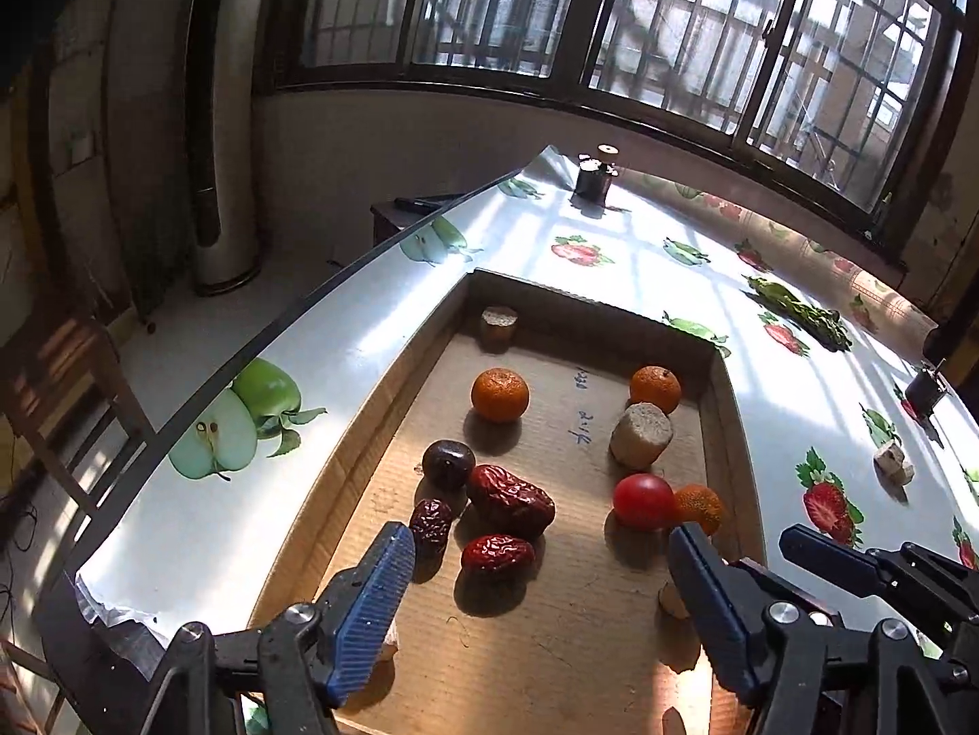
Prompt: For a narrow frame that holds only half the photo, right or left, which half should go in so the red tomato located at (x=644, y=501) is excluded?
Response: left

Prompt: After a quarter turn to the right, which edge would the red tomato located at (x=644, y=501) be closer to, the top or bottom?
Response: bottom

